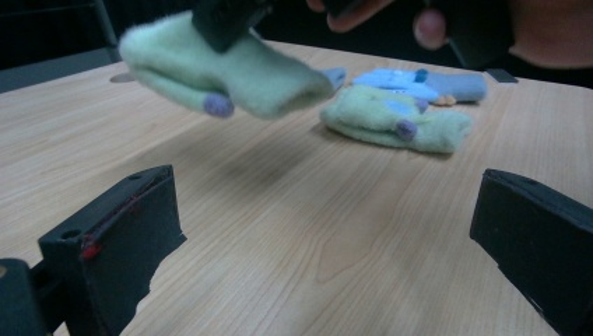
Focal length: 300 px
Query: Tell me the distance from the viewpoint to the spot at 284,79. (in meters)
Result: Close to 0.166 m.
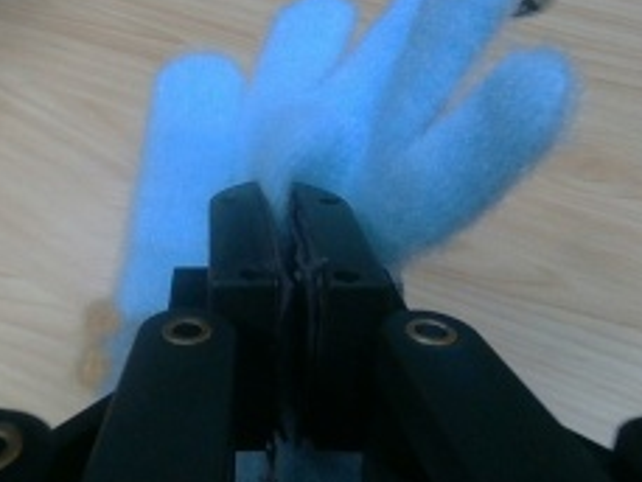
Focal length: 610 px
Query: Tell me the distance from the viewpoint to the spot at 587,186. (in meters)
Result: Close to 0.275 m.
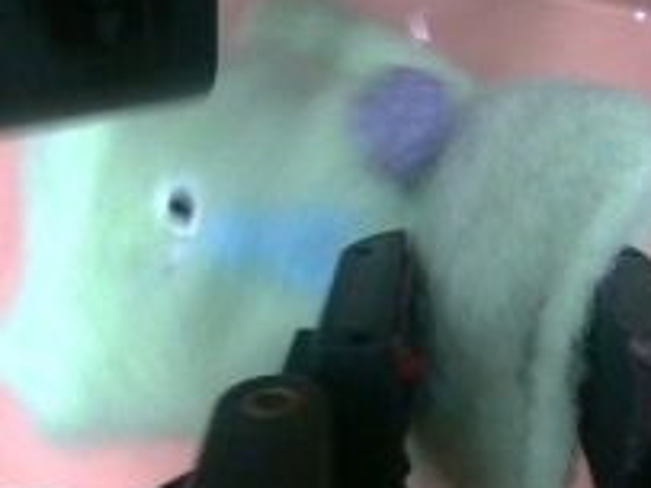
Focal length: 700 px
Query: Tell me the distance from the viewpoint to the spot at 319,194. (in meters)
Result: Close to 0.103 m.
